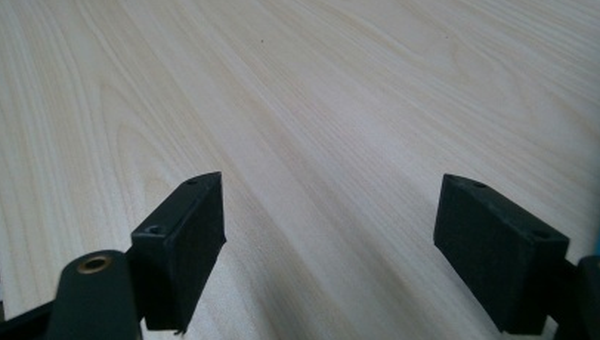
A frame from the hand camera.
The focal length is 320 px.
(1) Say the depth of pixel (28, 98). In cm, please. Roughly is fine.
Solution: 19 cm
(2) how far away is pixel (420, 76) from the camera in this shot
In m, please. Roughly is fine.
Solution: 0.18 m
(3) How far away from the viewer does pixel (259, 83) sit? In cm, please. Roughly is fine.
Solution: 18 cm
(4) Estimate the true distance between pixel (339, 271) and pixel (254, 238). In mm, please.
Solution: 36 mm
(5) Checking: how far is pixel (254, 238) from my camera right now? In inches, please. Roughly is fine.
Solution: 5 in
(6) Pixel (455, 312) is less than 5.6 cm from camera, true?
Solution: no
